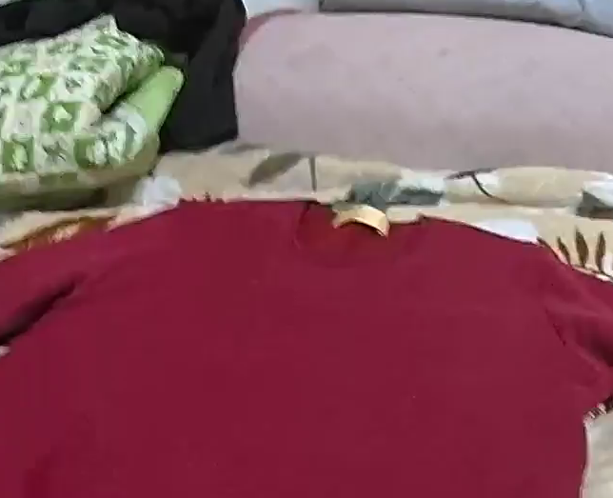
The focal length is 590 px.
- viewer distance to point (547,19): 64.2 cm
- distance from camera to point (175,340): 34.8 cm
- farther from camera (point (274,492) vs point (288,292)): Point (288,292)
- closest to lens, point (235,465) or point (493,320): Point (235,465)
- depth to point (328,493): 22.7 cm
